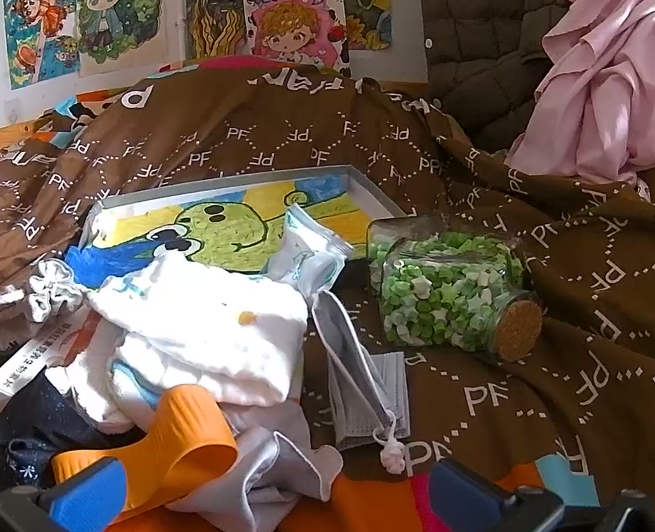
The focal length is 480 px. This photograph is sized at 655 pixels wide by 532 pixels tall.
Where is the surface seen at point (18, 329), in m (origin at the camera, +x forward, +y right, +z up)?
(0.279, -0.215, -0.037)

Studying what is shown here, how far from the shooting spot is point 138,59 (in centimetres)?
112.4

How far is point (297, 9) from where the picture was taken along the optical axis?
3.568 ft

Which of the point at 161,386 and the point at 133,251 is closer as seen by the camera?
the point at 161,386

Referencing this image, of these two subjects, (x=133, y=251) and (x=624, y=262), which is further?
(x=133, y=251)

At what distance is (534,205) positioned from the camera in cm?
46.8

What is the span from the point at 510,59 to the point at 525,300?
57.6 centimetres

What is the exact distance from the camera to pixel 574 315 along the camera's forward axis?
0.318 meters

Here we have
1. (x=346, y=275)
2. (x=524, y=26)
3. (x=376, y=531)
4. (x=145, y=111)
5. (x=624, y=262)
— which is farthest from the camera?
(x=145, y=111)

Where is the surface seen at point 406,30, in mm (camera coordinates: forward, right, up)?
(1118, 216, 618)

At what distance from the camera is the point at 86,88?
1.142 meters

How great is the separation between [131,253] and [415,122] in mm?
472

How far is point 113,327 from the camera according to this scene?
11.43 inches

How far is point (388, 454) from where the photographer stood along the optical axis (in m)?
0.225

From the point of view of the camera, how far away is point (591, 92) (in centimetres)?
47.4

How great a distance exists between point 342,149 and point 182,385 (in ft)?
1.734

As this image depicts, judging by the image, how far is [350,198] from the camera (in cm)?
62.9

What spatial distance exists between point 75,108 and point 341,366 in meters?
1.069

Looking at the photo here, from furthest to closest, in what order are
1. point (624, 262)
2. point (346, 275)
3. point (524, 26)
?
1. point (524, 26)
2. point (346, 275)
3. point (624, 262)

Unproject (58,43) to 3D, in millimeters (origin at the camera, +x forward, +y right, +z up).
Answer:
(1087, -729, 673)

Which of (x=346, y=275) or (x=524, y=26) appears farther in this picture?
(x=524, y=26)

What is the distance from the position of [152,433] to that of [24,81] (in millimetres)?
1365

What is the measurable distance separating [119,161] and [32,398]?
517 mm
